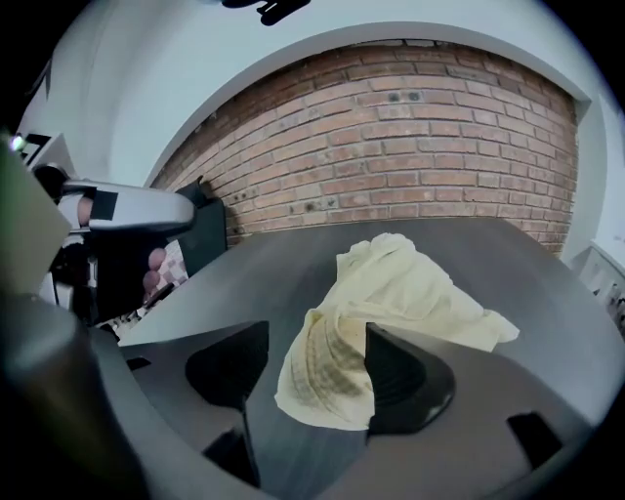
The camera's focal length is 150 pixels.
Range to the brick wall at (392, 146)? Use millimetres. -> 388 mm
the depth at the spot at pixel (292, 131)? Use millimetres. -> 457 mm
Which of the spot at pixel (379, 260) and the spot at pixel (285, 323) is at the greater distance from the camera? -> the spot at pixel (285, 323)
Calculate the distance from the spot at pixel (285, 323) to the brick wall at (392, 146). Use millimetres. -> 574 mm
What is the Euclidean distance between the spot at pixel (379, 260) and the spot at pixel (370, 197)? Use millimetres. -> 392 mm
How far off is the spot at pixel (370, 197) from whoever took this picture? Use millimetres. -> 495 mm
